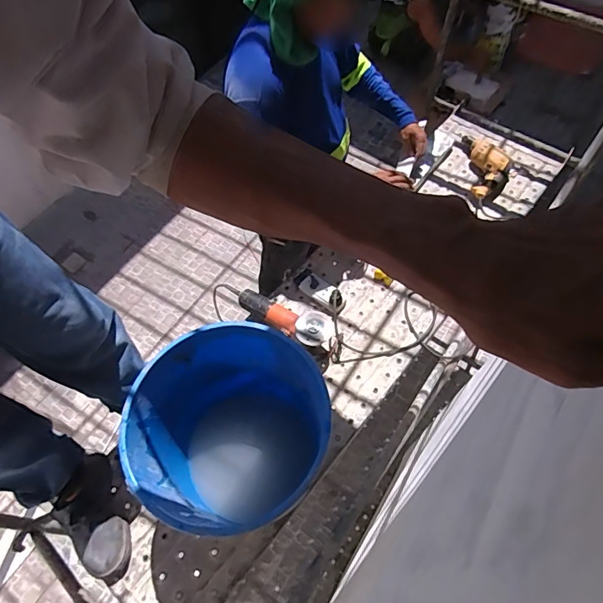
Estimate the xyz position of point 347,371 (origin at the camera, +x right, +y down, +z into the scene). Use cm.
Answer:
(11.9, 18.1, 112.9)

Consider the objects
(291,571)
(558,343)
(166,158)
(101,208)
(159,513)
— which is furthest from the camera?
(101,208)

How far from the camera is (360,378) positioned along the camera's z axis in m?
1.114

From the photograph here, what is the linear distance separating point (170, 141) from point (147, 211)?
2.568 meters

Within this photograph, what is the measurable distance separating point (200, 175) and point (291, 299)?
3.160 ft

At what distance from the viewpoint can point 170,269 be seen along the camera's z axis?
2.397 meters

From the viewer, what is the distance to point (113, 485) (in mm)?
1009

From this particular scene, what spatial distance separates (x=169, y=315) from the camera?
2253 millimetres

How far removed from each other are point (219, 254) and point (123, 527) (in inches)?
68.02

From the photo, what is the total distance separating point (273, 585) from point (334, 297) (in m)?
1.199

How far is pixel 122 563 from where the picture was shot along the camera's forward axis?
0.918 meters

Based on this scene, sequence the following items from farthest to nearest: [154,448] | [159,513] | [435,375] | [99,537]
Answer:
[435,375] > [99,537] > [154,448] > [159,513]

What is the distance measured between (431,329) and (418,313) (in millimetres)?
58

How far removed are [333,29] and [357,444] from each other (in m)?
1.585

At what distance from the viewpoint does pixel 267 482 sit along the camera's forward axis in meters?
0.940

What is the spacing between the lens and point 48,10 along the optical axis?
6.90 inches

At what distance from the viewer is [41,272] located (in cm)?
60.8

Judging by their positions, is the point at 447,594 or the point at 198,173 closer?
the point at 198,173

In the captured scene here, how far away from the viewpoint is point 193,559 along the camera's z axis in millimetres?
923

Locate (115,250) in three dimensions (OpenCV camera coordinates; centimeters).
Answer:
(-107.1, -29.5, 251.1)

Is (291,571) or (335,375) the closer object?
(335,375)

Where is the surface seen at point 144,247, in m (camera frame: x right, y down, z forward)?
(-0.900, -0.307, 2.495)

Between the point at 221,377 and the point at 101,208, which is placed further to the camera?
the point at 101,208
